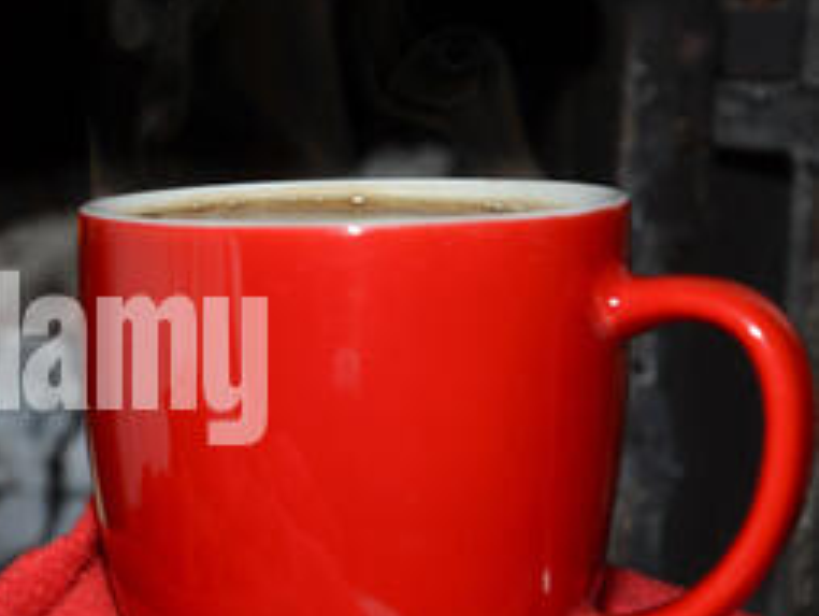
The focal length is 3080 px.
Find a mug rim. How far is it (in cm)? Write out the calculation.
Position in the image: (362, 185)
Opposite edges: (78, 211), (627, 198)
Size in pixels = sqrt((627 - 78)**2 + (211 - 198)**2) = 549 px
Physical size ~ 9.0 cm
Depth = focal length * physical size / size in pixels = 3080 * 9.0 / 549 = 50.5 cm
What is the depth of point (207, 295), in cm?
48.3
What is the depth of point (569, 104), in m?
0.775
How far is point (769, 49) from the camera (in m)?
0.716
